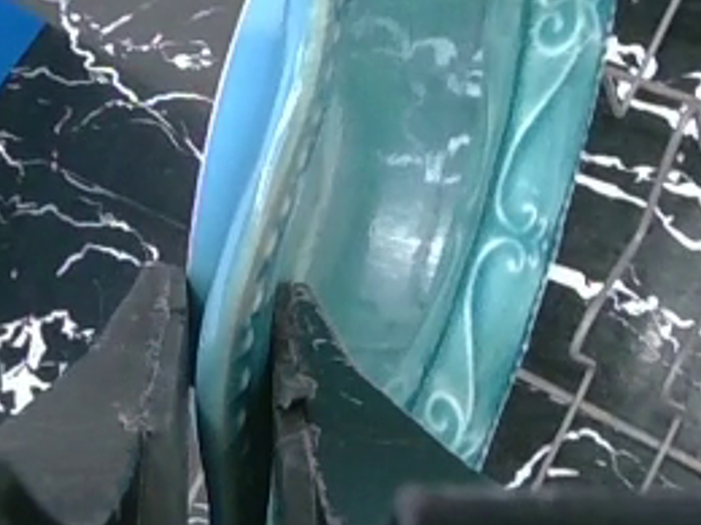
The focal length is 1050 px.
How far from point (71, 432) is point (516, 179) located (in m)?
0.179

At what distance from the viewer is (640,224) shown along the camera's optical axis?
38.6 cm

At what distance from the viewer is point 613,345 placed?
0.384 metres

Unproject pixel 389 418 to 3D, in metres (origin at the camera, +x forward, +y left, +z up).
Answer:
(0.095, -0.003, -0.014)

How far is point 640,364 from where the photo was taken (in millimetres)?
379

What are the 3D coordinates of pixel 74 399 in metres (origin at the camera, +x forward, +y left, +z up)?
(0.096, 0.025, -0.012)

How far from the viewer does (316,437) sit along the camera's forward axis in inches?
3.56

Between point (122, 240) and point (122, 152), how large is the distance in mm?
42

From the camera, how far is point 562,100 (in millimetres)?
249

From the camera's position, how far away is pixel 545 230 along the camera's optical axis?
0.856ft

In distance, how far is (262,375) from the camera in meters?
0.125

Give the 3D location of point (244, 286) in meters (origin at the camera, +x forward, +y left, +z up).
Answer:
(0.119, 0.012, -0.003)

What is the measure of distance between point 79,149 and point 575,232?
230 mm

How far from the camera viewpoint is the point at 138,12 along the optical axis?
483 mm

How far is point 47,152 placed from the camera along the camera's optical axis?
0.489 metres

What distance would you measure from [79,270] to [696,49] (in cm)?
27.4

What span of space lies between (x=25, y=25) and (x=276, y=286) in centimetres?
40.4
